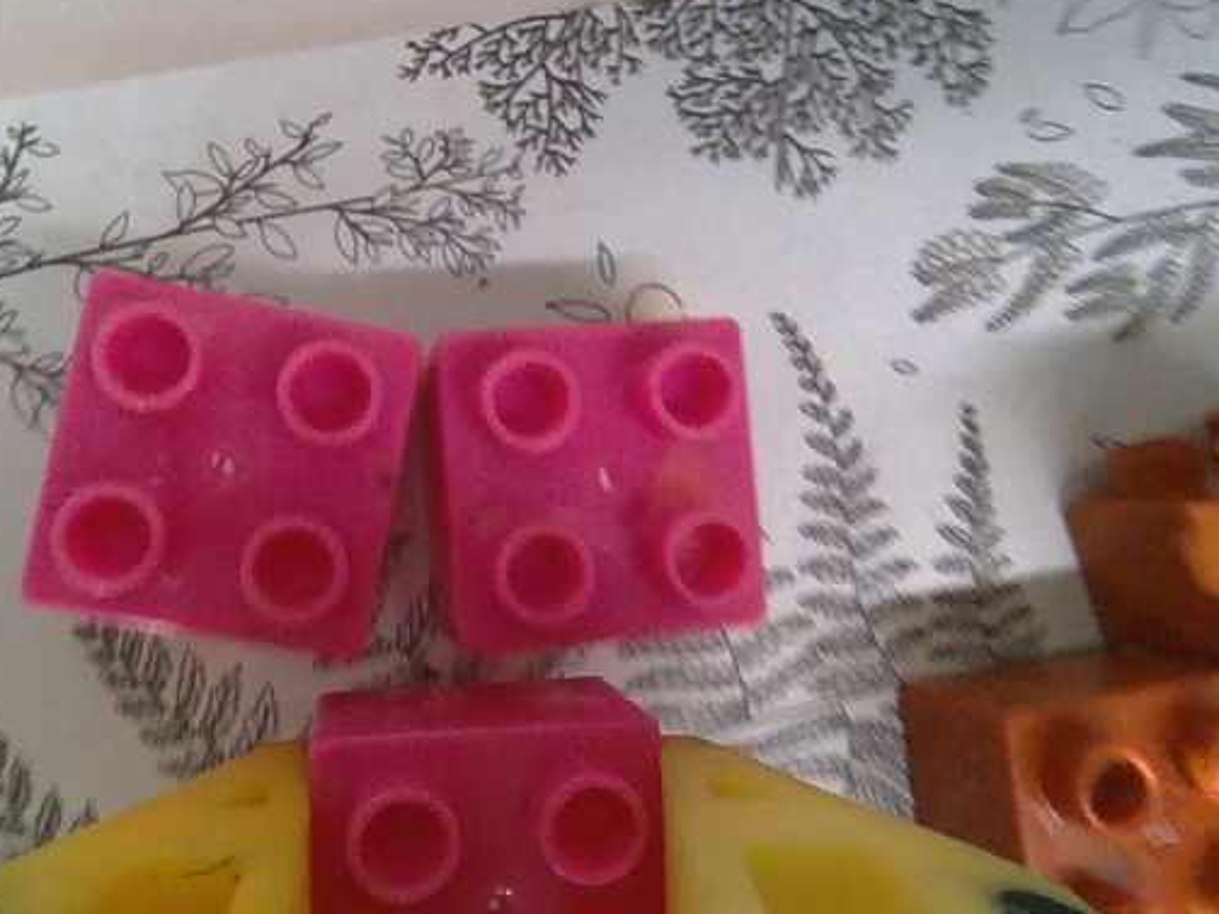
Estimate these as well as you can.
For my lab report, what is the width of the pink brick located at (233, 430)?
That'd be about 3.0 cm.
How do the pink brick located at (233, 430) and the orange lego located at (1159, 539) compare, which is closer to the camera?
The pink brick.
